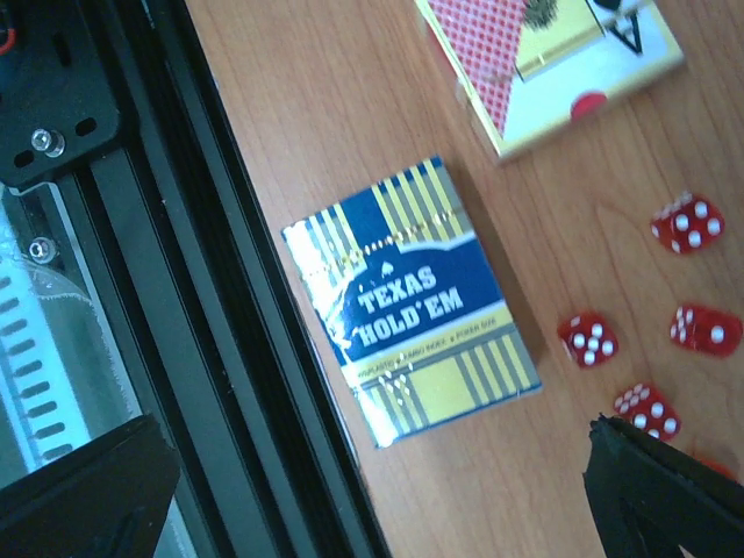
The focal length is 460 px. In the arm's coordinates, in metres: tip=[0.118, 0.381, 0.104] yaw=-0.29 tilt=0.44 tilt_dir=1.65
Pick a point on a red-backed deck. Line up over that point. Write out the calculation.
Red-backed deck: at (546, 58)
Spot straight below the gripper: (411, 363)
Offset right in the picture ≈ 0.045 m
Offset up in the picture ≈ 0.104 m
Picture right, in the arm's axes = (cos(yaw), sin(yaw)) = (cos(-0.29), sin(-0.29)) = (0.958, -0.286)
Picture up, in the arm's axes = (-sin(yaw), cos(yaw)) = (0.286, 0.958)
Move = offset right × picture right + offset up × picture up = 0.045 × (0.958, -0.286) + 0.104 × (0.286, 0.958) = (0.073, 0.087) m
New position = tip + move = (0.118, 0.381) + (0.073, 0.087) = (0.191, 0.468) m
Length of the move = √(0.073² + 0.087²) = 0.114 m
Lined up already (within 0.02 m)? 0.114 ≥ 0.02, so no
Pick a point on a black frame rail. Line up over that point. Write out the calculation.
Black frame rail: at (221, 291)
Spot straight below the gripper: (411, 363)
Offset right in the picture ≈ -0.086 m
Offset up in the picture ≈ 0.023 m
Picture right, in the arm's axes = (cos(yaw), sin(yaw)) = (cos(-0.29), sin(-0.29)) = (0.958, -0.286)
Picture up, in the arm's axes = (-sin(yaw), cos(yaw)) = (0.286, 0.958)
Move = offset right × picture right + offset up × picture up = -0.086 × (0.958, -0.286) + 0.023 × (0.286, 0.958) = (-0.076, 0.047) m
New position = tip + move = (0.118, 0.381) + (-0.076, 0.047) = (0.042, 0.428) m
Length of the move = √((-0.076)² + 0.047²) = 0.089 m
Lined up already (within 0.02 m)? 0.089 ≥ 0.02, so no
